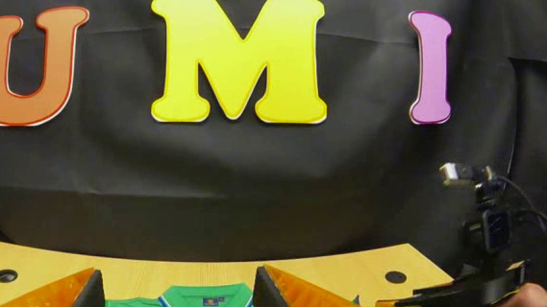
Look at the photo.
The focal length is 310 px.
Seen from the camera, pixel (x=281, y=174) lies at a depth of 61.5 centimetres.
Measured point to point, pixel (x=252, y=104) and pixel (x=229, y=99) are 4.6 centimetres apart.
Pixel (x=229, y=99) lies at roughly 56.6 centimetres from the camera.
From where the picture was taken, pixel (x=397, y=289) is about 54.2 centimetres away.
